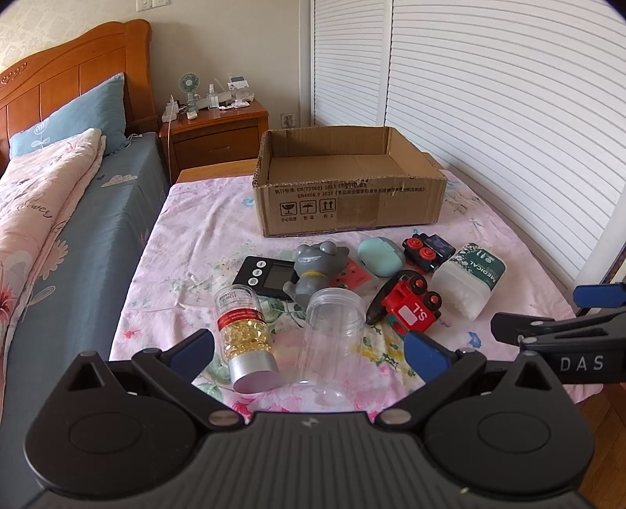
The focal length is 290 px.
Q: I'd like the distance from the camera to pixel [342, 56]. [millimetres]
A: Approximately 1018 millimetres.
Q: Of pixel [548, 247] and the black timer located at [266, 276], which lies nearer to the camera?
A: The black timer located at [266, 276].
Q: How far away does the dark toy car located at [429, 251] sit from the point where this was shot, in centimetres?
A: Approximately 31.6 centimetres.
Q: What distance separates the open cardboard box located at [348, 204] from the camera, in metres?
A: Approximately 0.357 metres.
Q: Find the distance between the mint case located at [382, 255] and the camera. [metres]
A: Approximately 0.325 metres.
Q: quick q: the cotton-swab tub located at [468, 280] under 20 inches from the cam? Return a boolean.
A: True
